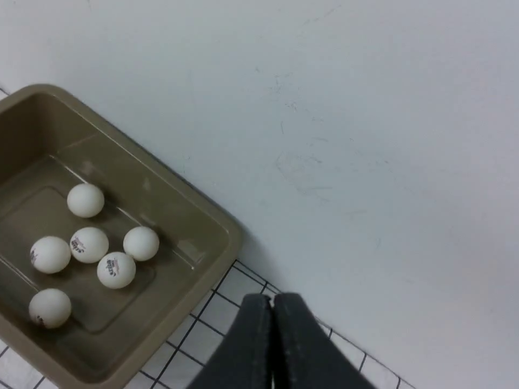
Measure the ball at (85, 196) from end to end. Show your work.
Actual size ≈ 3.9 cm
Edges: (85, 183), (85, 217)
Apparent size = 217 - 183 = 34 px
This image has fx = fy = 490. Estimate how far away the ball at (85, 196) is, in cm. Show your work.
Distance = focal length * actual size / apparent size = 490 * 3.9 / 34 = 56.2 cm
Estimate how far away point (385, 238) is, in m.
0.422
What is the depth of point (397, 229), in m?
0.406
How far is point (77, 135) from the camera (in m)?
0.571
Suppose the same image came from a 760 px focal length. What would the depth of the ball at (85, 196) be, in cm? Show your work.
Distance = focal length * actual size / apparent size = 760 * 3.9 / 34 = 87.2 cm
